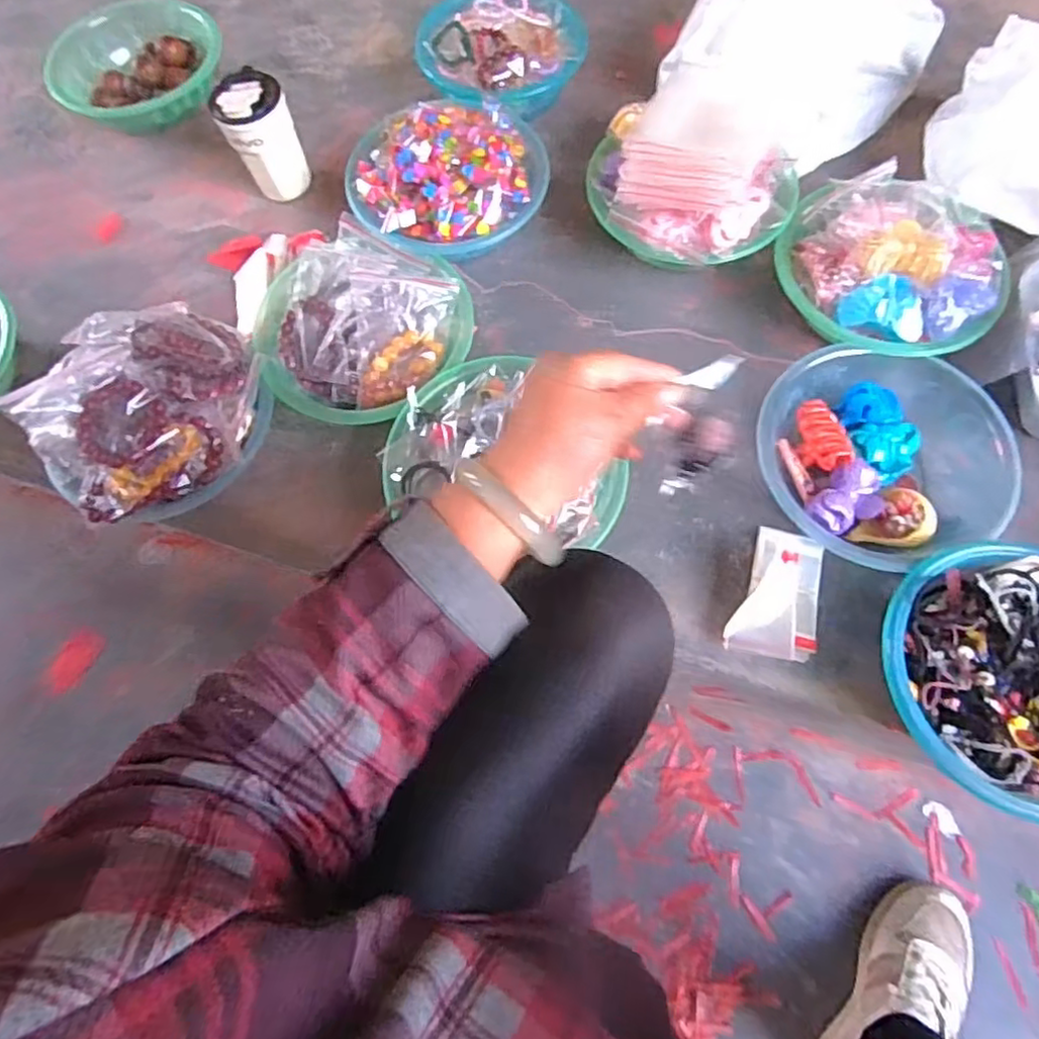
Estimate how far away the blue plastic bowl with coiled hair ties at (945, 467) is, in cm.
66.5
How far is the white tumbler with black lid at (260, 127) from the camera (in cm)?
83.0
